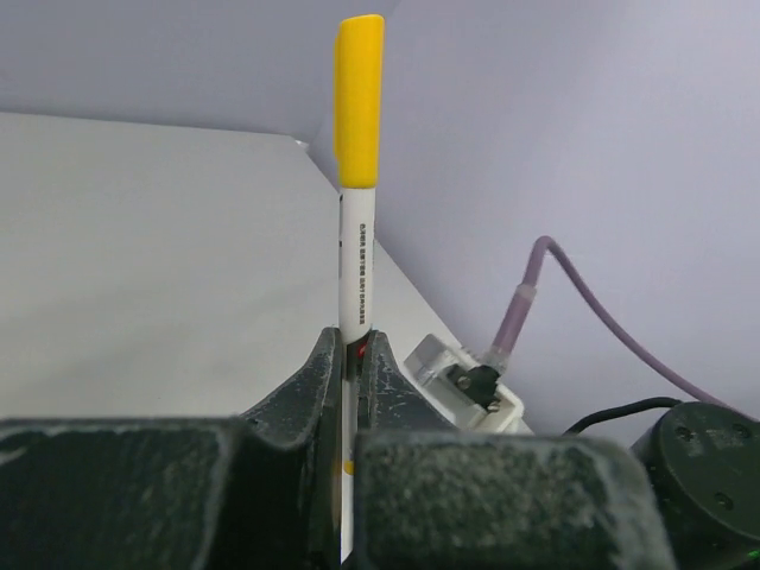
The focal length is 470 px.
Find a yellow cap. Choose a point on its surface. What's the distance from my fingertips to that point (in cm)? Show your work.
Where the fingertips would meet: pixel (382, 346), depth ≈ 14.9 cm
Yellow cap: pixel (360, 35), depth ≈ 11.5 cm
Forward = object depth − fingertip depth = 11.5 − 14.9 = -3.4 cm
Right of the fingertips ≈ -0.6 cm
Down from the fingertips ≈ -8.2 cm
Straight-line distance = √(forward² + right² + down²) = √((-3.4)² + (-0.6)² + (-8.2)²) = 8.9 cm
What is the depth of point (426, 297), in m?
0.810
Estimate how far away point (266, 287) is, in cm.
57.2
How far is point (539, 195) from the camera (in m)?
0.672
